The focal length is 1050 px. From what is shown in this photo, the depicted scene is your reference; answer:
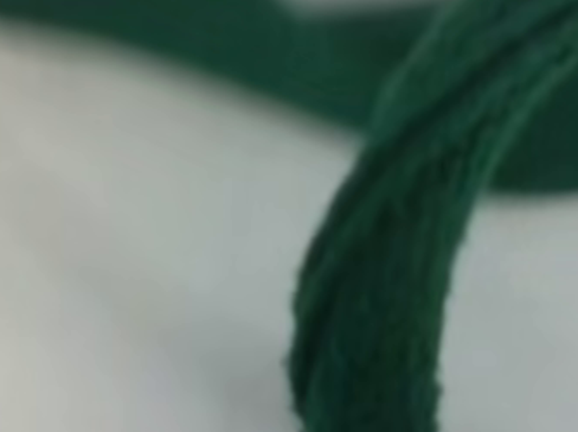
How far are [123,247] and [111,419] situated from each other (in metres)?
0.04

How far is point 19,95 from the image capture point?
23.0cm

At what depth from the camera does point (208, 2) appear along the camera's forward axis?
22.3 centimetres

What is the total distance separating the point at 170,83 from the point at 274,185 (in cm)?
3.0

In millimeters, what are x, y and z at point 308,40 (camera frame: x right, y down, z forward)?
(4, -37, 221)

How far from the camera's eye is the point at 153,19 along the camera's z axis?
22.4 cm

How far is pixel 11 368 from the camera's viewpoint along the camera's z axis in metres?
0.24

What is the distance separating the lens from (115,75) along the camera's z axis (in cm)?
22.5

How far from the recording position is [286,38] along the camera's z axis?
0.22 meters

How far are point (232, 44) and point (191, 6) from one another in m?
0.01

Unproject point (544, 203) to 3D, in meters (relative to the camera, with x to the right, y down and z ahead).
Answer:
(0.054, -0.003, 0.219)

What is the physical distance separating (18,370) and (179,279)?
0.149 feet

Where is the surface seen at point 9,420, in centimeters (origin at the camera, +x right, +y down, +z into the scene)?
(-6.4, 4.7, 24.5)

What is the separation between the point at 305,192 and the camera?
0.732 ft

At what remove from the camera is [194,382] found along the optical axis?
232 millimetres

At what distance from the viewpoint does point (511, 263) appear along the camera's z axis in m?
0.22

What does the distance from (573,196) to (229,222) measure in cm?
7.3
